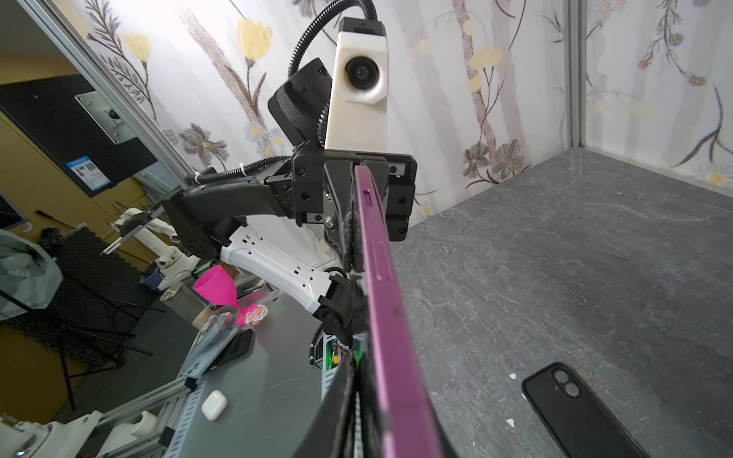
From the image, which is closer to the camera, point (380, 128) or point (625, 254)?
point (380, 128)

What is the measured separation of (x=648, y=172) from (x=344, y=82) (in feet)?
2.51

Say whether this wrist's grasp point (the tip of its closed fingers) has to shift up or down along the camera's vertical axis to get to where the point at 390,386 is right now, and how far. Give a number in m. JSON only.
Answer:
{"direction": "up", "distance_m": 0.021}

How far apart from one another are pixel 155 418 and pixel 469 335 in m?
0.78

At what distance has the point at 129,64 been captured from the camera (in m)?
0.54

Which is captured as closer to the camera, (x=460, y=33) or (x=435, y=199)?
(x=460, y=33)

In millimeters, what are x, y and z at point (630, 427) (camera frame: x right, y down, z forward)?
(310, 239, 316)

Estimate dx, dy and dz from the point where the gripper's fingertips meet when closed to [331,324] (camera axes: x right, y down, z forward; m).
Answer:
(-0.080, 0.132, 0.388)

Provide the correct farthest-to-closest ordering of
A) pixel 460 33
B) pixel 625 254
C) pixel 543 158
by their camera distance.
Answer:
pixel 543 158, pixel 460 33, pixel 625 254

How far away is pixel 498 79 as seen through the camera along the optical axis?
0.69 m

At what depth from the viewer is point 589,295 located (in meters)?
0.45

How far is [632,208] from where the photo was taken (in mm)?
537

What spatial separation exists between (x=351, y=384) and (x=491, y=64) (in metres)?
0.79

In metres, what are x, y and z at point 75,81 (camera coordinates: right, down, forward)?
(-0.668, -0.287, 0.576)

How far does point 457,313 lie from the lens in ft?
1.72

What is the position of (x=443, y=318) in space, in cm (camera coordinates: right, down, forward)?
(13.7, 18.8, 52.6)

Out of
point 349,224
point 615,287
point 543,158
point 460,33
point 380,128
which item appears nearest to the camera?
point 349,224

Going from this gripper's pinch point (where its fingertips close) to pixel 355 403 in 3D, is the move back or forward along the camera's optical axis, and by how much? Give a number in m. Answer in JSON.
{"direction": "back", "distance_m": 0.022}

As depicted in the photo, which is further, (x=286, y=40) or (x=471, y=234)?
(x=471, y=234)

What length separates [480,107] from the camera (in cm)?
71.8

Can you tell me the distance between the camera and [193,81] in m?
0.57

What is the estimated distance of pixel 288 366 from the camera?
59.5 cm

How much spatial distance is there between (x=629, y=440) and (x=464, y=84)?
0.69 m

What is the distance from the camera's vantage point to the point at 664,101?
550 millimetres

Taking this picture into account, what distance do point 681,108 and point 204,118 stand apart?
1033mm

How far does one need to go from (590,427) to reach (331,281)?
1.379 ft

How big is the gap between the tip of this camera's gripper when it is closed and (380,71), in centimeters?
15.7
